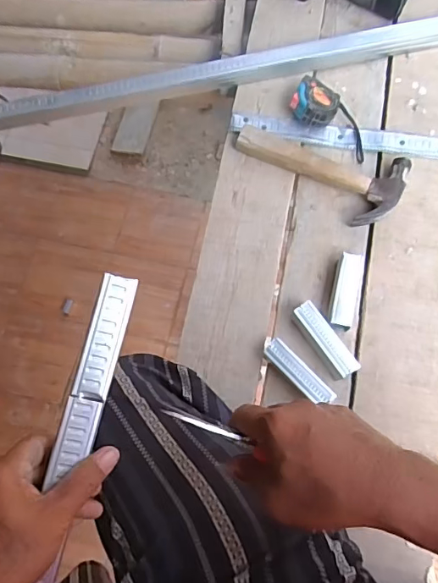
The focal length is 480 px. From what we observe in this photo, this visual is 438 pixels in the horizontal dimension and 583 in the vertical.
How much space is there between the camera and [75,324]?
2.296 metres

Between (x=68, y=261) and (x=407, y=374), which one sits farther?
(x=68, y=261)

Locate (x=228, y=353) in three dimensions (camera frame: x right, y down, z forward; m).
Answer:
(0.012, 0.083, 0.633)

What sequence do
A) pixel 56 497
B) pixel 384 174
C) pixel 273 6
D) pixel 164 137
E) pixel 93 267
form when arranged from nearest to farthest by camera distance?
1. pixel 56 497
2. pixel 384 174
3. pixel 273 6
4. pixel 93 267
5. pixel 164 137

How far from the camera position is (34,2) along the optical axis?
0.989 meters

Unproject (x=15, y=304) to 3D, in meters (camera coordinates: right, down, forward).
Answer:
(-0.980, 0.062, 2.291)

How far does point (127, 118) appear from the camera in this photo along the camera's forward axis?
2.521 meters

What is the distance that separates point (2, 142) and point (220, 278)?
229.1cm

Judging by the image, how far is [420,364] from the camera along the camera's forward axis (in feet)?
2.005

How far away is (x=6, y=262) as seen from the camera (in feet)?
7.744

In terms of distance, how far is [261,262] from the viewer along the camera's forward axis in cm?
67.1

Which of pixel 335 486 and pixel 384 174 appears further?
pixel 384 174

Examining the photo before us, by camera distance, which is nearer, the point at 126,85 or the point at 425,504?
the point at 425,504

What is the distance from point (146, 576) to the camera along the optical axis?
1.475 feet

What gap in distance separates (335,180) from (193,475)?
451mm

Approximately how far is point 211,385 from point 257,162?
344 mm

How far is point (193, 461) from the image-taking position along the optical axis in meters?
0.482

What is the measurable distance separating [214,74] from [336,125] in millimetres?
205

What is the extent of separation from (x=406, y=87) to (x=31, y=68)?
0.676 m

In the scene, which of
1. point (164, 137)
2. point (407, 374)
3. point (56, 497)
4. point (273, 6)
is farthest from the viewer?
point (164, 137)

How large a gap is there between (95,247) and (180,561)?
209.5 centimetres

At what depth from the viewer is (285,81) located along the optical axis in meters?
0.774

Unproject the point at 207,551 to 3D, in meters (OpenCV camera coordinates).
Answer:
(-0.011, 0.240, 0.434)
